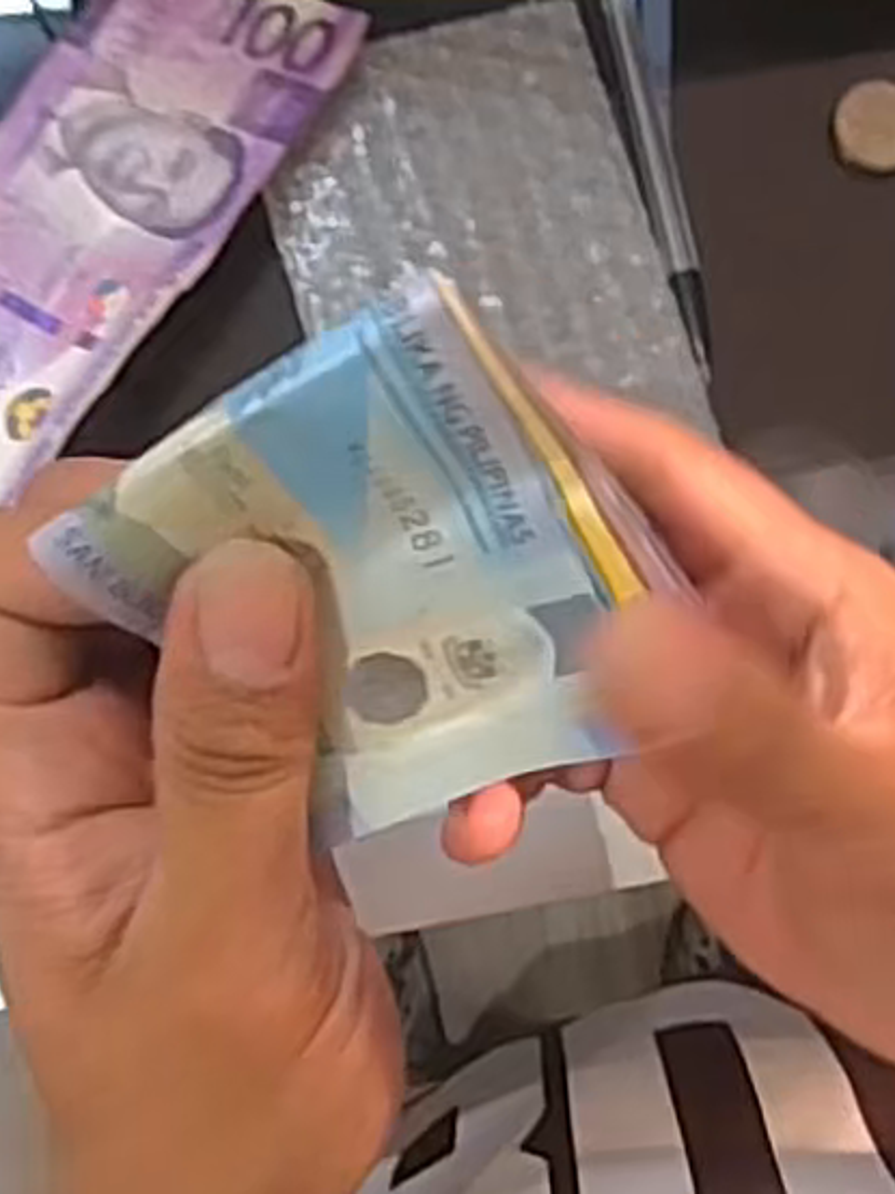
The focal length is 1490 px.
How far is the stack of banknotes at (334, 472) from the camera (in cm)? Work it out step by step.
Opposite edges: (272, 362), (602, 762)
Physical size ≈ 7.8 cm
Size in pixels = √((602 - 272)² + (762 - 362)²) = 519 px
Depth = focal length · physical size / size in pixels = 1490 · 7.8 / 519 = 22.4 cm
